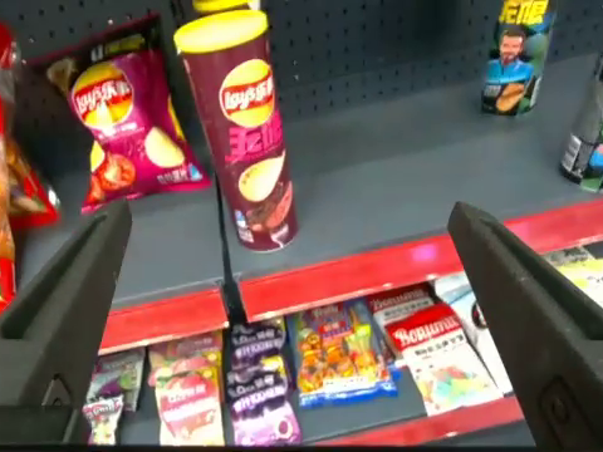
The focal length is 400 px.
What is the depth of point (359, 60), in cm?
57.6
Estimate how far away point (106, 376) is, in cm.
80.2
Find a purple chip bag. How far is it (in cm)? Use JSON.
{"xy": [123, 119], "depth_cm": 46.5}
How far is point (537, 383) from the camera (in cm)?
8.8
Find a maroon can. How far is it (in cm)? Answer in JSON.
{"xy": [243, 126], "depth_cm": 31.4}
